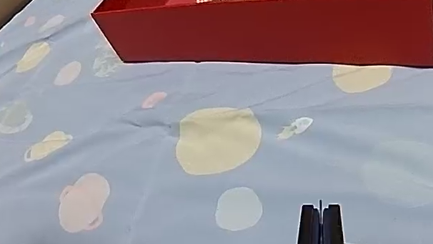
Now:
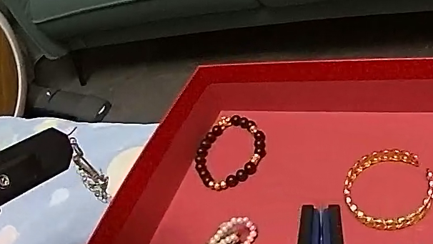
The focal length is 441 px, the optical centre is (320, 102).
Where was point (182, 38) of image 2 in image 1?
out of view
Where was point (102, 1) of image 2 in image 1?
out of view
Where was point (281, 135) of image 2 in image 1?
out of view
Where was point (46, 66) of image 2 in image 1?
out of view
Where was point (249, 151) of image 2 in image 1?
out of view
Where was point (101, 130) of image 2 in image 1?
out of view
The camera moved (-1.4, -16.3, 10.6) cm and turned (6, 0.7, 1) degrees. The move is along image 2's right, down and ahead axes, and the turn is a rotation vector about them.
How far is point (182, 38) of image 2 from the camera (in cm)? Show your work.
In image 1: out of view, so can't triangulate
Estimated depth: about 133.8 cm
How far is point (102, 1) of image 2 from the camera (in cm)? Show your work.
In image 1: out of view, so can't triangulate
Estimated depth: about 93.5 cm
